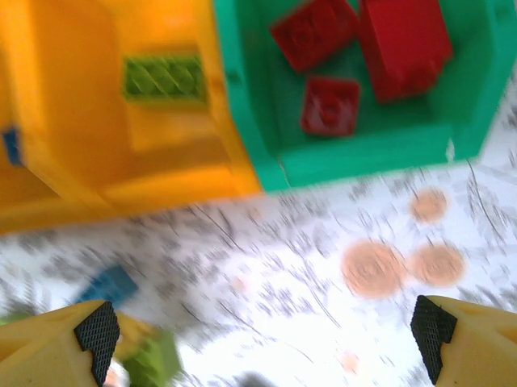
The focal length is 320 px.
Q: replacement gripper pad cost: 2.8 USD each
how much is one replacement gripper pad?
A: 2.8 USD
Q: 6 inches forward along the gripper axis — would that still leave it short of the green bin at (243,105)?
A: no
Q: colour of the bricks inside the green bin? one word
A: Red
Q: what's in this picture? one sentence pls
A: A gripper's view of an orange bin and a green bin holding small toy bricks, with more bricks lying on a white patterned surface.
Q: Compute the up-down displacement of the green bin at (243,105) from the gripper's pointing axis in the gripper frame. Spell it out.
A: up: two inches
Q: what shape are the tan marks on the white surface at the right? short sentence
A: They are roughly round.
